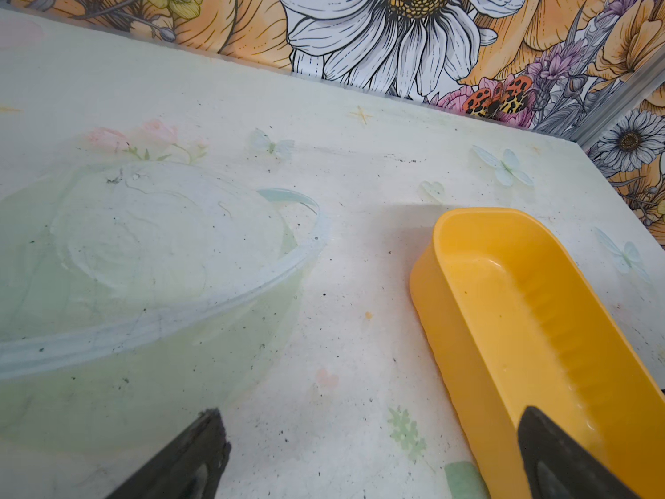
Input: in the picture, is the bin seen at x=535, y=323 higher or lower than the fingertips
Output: higher
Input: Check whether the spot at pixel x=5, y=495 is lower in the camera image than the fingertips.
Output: yes
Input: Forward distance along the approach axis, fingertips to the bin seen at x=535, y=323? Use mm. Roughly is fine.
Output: 188
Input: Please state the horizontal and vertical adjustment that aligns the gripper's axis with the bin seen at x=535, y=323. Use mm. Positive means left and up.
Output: (-166, -110)
